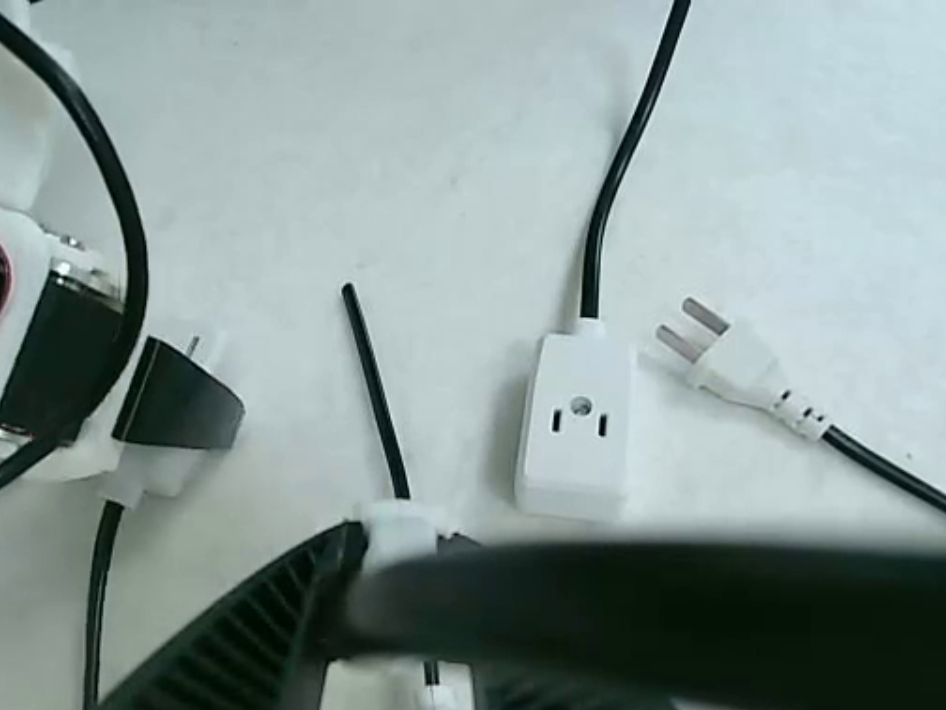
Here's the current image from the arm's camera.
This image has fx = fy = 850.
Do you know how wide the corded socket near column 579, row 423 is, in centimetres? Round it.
About 3 cm
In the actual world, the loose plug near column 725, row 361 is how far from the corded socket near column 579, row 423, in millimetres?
About 43 mm
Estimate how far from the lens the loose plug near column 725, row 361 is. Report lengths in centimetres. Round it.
About 22 cm
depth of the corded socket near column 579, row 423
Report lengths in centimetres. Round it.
About 22 cm
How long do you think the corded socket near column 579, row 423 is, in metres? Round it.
About 0.05 m
